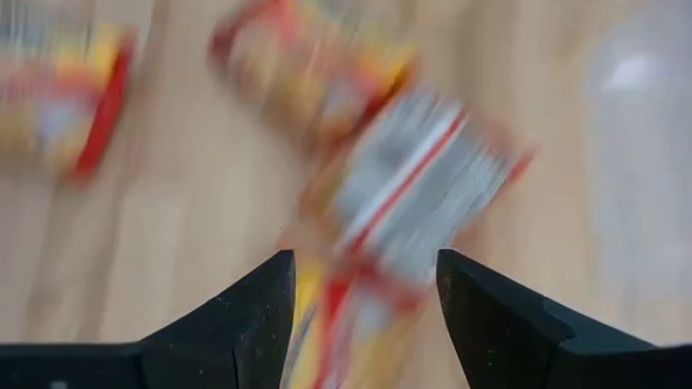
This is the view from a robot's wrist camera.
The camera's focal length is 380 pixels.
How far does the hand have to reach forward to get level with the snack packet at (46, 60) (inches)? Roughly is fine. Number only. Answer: 7
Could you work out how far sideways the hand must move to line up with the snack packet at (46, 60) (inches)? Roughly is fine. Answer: left: 8
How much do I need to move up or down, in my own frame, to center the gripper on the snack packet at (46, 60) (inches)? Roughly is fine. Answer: up: 2
